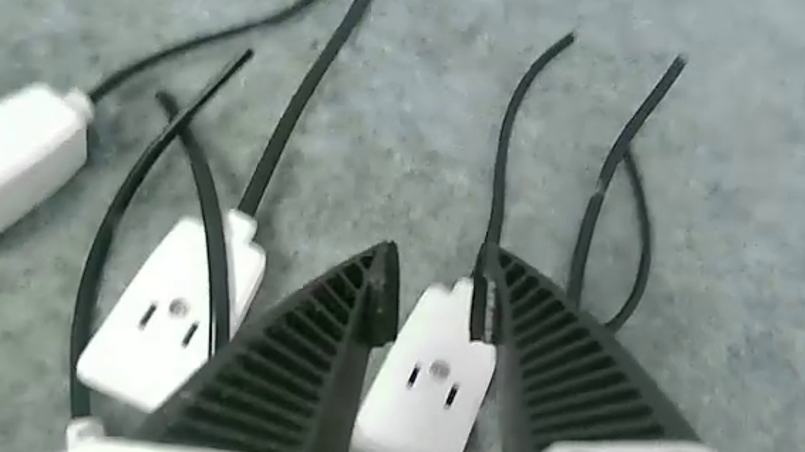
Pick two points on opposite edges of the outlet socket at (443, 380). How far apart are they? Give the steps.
True span ≈ 3.1 cm
Edges: (389, 353), (483, 400)
Apparent span = √((483 − 389)² + (400 − 353)²) = 105 px
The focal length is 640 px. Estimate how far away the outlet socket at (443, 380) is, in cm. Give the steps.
Depth = focal length × true span ÷ apparent span = 640 × 3.1 ÷ 105 = 18.9 cm
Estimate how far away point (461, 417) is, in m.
0.184
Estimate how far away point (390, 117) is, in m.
0.246
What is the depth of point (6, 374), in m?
0.171
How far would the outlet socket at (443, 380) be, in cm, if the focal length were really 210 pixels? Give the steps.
Depth = focal length × true span ÷ apparent span = 210 × 3.1 ÷ 105 = 6.2 cm
